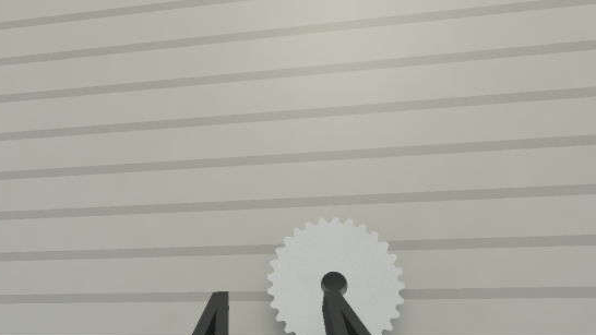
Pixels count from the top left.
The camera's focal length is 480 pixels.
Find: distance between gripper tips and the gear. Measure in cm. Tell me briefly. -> 3.9 cm.
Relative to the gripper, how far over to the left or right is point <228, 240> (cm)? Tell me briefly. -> About 1.3 cm left.
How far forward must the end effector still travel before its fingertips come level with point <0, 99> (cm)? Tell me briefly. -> Still 10.6 cm.
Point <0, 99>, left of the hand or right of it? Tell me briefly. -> Left.
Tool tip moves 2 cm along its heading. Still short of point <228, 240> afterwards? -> Yes.
